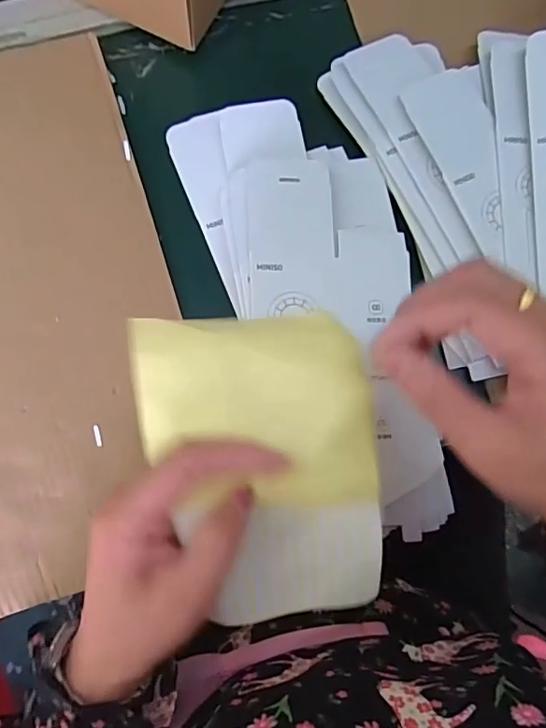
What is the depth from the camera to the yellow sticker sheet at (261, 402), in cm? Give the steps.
Edge pixels: (251, 319), (251, 626)
True size across the view ≈ 15.3 cm
Apparent size = 626 − 319 = 307 px
Focal length ≈ 520 px
Distance from the camera = focal length × true size / apparent size = 520 × 15.3 / 307 = 25.9 cm
